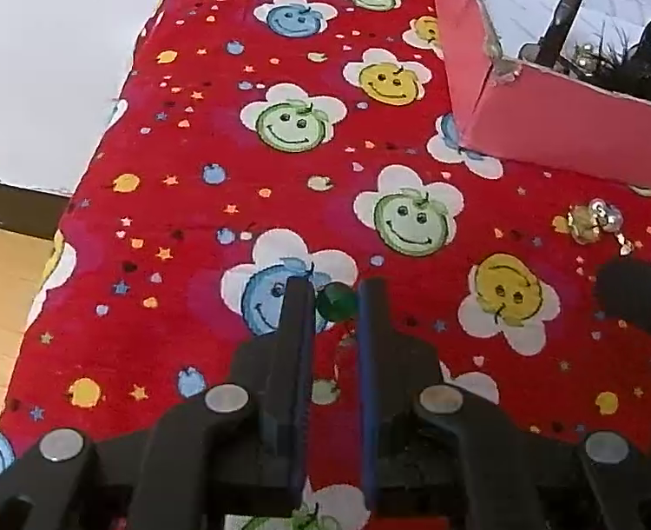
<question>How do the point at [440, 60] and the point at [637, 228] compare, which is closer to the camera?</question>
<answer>Should be the point at [637, 228].</answer>
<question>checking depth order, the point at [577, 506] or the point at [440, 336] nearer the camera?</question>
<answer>The point at [577, 506], I think.</answer>
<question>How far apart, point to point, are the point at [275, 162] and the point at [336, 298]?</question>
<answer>Roughly 5.5 centimetres.</answer>
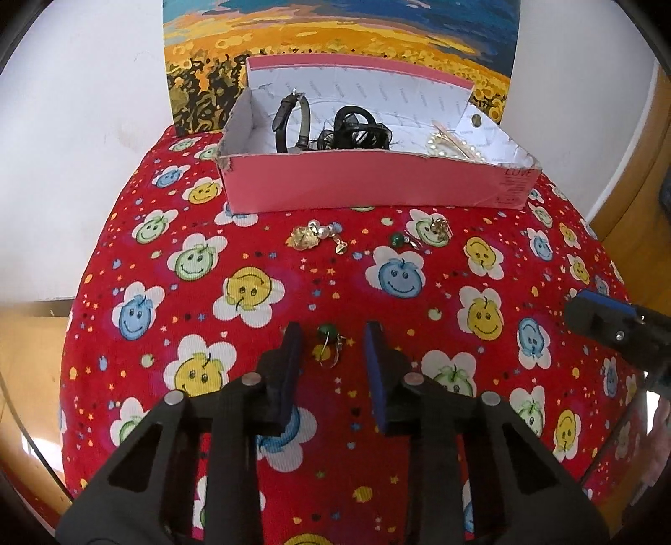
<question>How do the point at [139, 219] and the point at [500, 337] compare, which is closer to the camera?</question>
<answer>Should be the point at [500, 337].</answer>
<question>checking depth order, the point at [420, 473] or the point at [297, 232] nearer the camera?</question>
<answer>The point at [420, 473], I think.</answer>
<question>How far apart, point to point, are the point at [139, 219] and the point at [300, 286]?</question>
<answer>Roughly 14.8 centimetres.</answer>
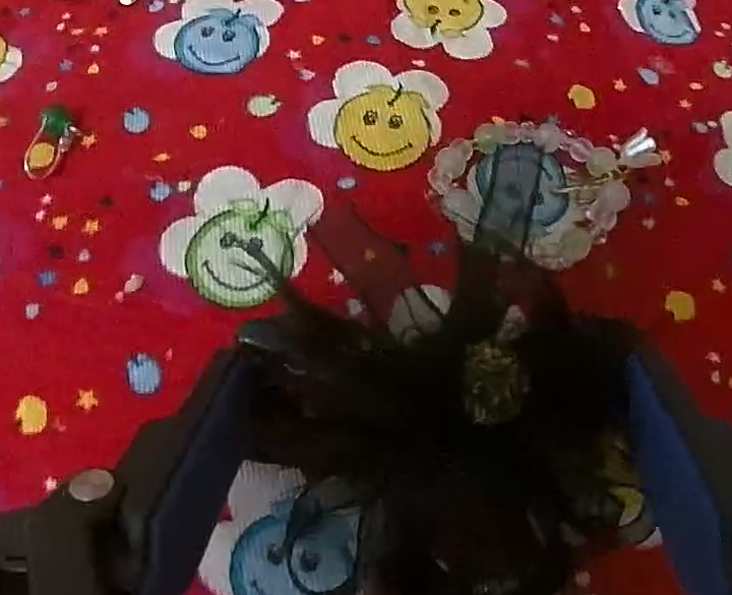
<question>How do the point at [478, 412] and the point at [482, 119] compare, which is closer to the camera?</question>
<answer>Should be the point at [478, 412].</answer>
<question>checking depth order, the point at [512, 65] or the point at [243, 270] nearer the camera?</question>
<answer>The point at [243, 270], I think.</answer>
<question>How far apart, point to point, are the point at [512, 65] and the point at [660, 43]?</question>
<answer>Roughly 6.2 centimetres.</answer>
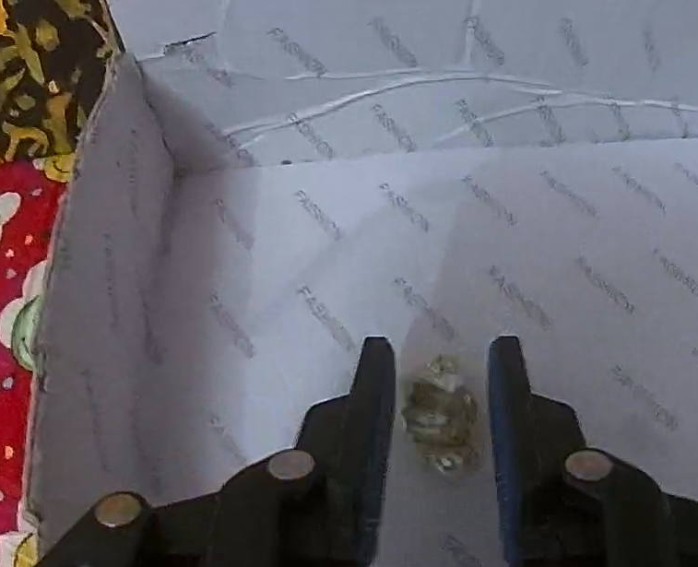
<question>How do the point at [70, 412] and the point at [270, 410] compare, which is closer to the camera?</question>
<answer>Should be the point at [70, 412].</answer>
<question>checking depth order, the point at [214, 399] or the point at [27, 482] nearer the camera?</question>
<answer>The point at [27, 482], I think.</answer>
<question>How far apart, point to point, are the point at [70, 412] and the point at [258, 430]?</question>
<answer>Roughly 4.9 centimetres.</answer>
